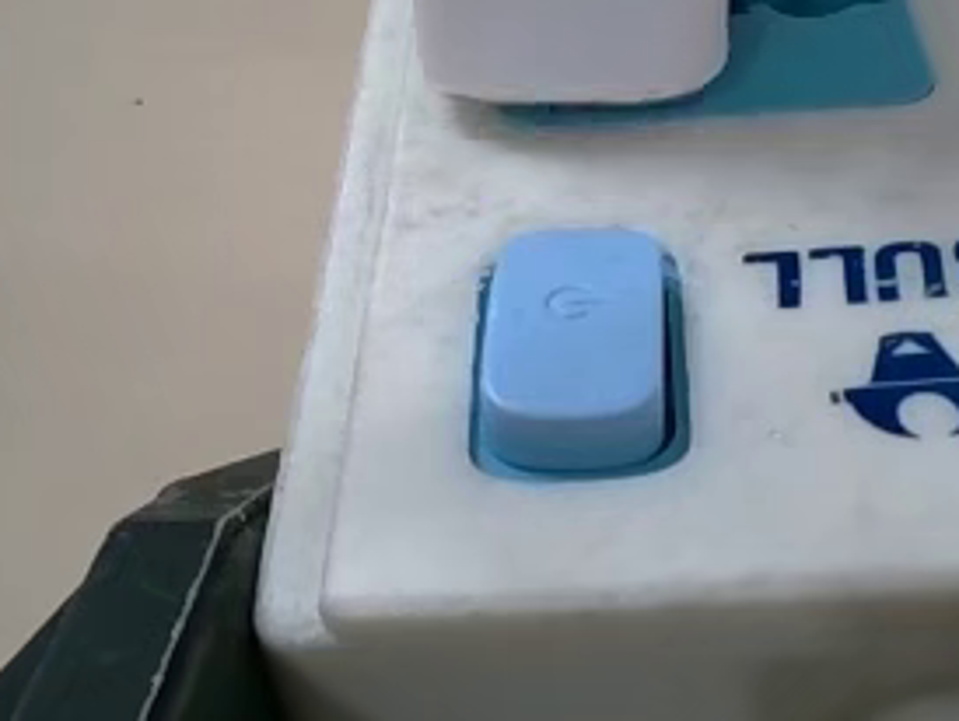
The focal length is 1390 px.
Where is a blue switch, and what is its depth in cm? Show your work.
Pixel: (568, 348)
Opposite edges: (478, 347), (677, 358)
Apparent size = √((677 − 478)² + (358 − 347)²) = 199 px
Physical size ≈ 1.1 cm
Distance = focal length × physical size ÷ apparent size = 1390 × 1.1 ÷ 199 = 7.7 cm
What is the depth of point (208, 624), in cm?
6.8
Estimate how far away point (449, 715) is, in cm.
7.5
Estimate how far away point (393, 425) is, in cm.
7.9
